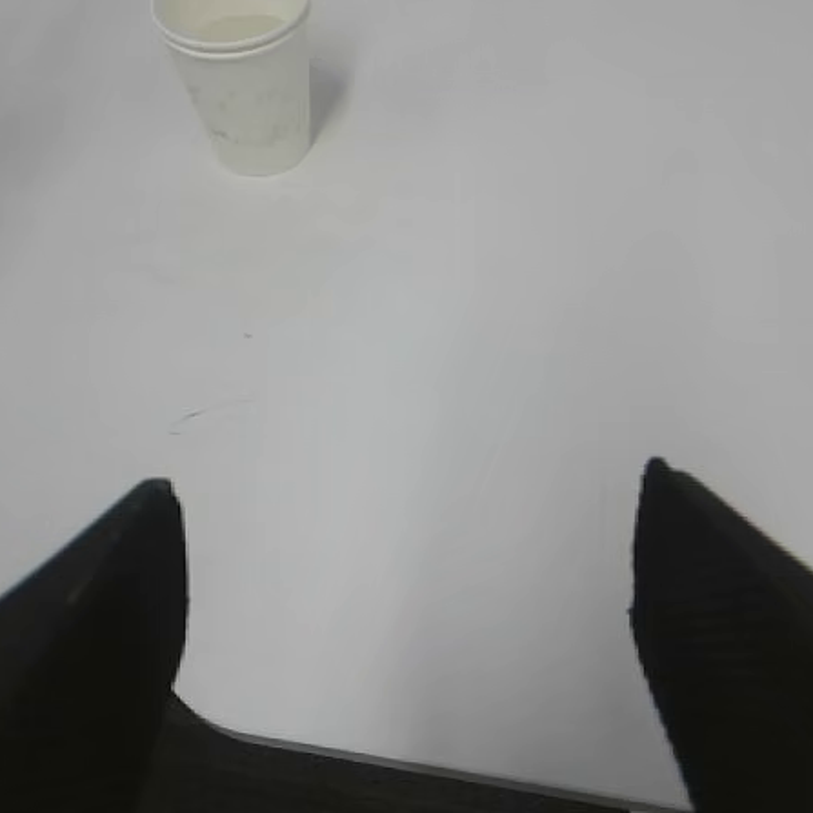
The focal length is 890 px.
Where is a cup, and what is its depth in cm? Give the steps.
Location: (228, 11)
Edges: (188, 89), (305, 35)
Size in the image = √((305 - 188)² + (89 - 35)²) = 129 px
Actual size ≈ 6.1 cm
Distance from the camera = focal length · actual size / size in the image = 890 · 6.1 / 129 = 42.1 cm
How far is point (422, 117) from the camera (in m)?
0.498
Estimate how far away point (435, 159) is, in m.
0.479
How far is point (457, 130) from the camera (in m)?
0.491
